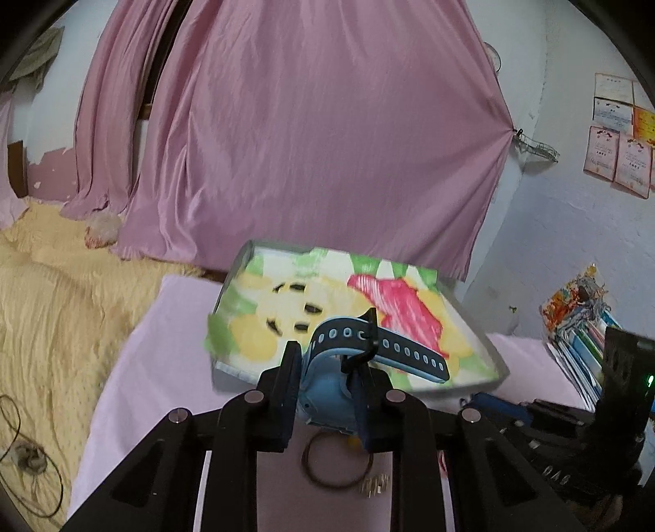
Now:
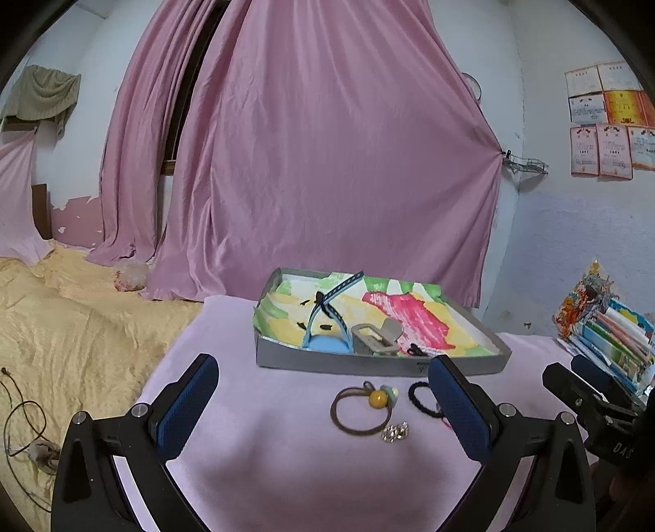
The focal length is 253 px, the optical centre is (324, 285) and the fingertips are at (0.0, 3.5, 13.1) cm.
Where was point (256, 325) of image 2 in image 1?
[208, 347]
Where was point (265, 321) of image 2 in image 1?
[226, 326]
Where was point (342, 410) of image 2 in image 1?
[315, 458]
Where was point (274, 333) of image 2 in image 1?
[237, 342]
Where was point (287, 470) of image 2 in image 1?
out of view
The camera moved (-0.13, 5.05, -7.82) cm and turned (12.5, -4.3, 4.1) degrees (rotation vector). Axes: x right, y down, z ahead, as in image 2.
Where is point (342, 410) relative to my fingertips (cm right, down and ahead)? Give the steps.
Match in image 1: (315, 458)
Lens distortion: too large to triangulate
Depth ≈ 20.7 cm
Right of the camera ≈ 1.6 cm
Down from the camera ≈ 11.2 cm
From the fingertips = (right, down, depth) - fingertips = (1.6, 11.2, 20.7) - (0.0, 3.5, 13.1) = (1.6, 7.7, 7.6) cm
Between the fingers? no
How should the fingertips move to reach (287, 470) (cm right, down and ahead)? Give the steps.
Match in image 1: out of view, so can't triangulate
Depth ≈ 14.0 cm
Right of the camera ≈ -2.5 cm
Down from the camera ≈ 12.9 cm
From the fingertips = (right, down, depth) - fingertips = (-2.5, 12.9, 14.0) - (0.0, 3.5, 13.1) = (-2.5, 9.4, 0.9) cm
Between the fingers? no
